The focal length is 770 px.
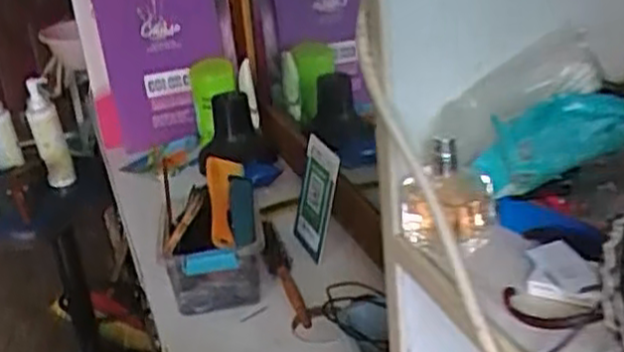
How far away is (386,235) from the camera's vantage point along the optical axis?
470 millimetres

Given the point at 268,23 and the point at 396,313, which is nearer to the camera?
the point at 396,313

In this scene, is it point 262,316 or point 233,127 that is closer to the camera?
point 262,316

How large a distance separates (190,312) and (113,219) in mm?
1416

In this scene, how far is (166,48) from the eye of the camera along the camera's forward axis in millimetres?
1773

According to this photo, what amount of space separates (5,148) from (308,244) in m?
0.891

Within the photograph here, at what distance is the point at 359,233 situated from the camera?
1214 mm

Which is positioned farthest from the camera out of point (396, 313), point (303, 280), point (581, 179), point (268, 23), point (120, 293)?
point (120, 293)

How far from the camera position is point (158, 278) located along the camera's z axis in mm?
1133

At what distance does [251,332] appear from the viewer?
102.2cm

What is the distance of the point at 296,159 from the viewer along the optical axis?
5.037 feet

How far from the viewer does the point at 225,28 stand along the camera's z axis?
1962 mm

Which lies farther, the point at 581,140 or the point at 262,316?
the point at 262,316

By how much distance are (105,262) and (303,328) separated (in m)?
1.446

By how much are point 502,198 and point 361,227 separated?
782 mm

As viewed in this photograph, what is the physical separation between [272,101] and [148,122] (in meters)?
0.284

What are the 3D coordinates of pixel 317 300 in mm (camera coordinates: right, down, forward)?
(8, 177, 1088)

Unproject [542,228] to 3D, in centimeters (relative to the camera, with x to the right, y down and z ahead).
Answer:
(12.9, 2.9, 43.0)

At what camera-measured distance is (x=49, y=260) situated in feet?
6.454

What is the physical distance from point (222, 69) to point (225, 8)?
1.317 ft

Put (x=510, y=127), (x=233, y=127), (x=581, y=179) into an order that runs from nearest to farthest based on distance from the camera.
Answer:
(x=510, y=127), (x=581, y=179), (x=233, y=127)

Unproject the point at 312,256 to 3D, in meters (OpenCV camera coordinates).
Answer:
(0.001, 0.126, 1.214)

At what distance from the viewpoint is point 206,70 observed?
1.653 m
